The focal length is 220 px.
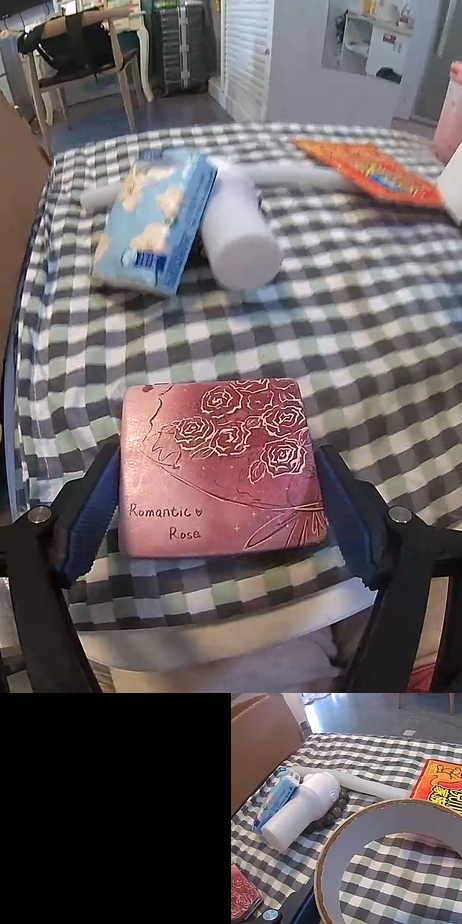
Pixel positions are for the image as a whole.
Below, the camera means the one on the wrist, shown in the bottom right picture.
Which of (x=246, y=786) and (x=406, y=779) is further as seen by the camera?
(x=246, y=786)

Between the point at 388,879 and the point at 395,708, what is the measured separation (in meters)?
1.81

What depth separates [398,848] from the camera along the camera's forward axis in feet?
0.64

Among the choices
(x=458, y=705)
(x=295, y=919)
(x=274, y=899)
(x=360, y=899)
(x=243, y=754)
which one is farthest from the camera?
(x=458, y=705)

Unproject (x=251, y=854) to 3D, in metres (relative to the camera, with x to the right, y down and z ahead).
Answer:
(-0.114, 0.052, 0.238)

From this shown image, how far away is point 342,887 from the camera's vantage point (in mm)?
184

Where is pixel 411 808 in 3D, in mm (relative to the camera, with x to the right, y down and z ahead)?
(32, 0, 107)

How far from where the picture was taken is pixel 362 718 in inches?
66.03

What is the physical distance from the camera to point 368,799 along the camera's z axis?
0.821 feet

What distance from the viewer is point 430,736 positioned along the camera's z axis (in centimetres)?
126.3

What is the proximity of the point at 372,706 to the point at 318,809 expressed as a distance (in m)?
1.84

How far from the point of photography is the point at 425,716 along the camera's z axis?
146.6 centimetres

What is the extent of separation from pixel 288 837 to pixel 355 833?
10.9cm

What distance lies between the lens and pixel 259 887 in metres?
0.21

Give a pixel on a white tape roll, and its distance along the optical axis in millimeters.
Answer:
[406,882], 169 millimeters

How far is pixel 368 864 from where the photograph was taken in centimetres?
19.2

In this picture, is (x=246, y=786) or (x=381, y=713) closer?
(x=246, y=786)

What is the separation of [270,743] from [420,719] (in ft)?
4.63
